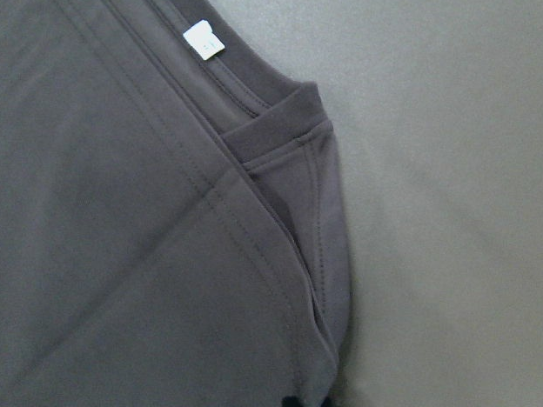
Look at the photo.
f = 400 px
distance from camera to the surface at <202, 264>, in centimetres?
18.5 cm

Camera-to-surface at <526, 268> range, in centimetres?
16.4 cm

what is distance of the surface at <412, 301> to the camera
Report lengths in centimetres.
17.0 cm

how far away is the surface at <355, 332> from the camera in this shot
Report lengths in centimetres.
17.2 cm

